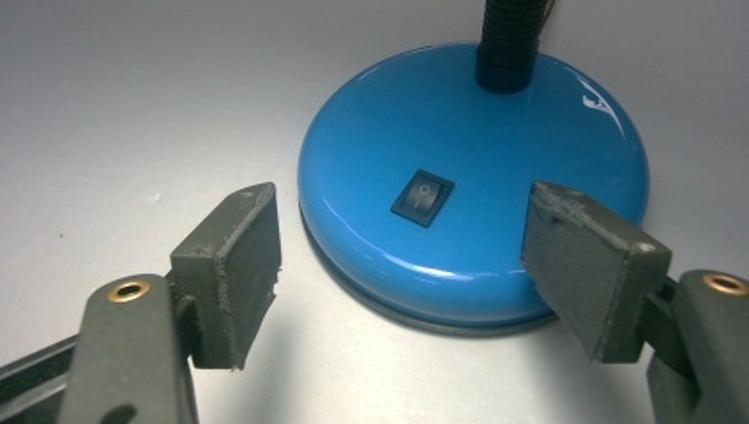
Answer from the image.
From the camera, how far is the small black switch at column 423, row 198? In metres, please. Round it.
approx. 0.14 metres

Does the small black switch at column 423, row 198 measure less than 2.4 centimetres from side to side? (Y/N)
Y

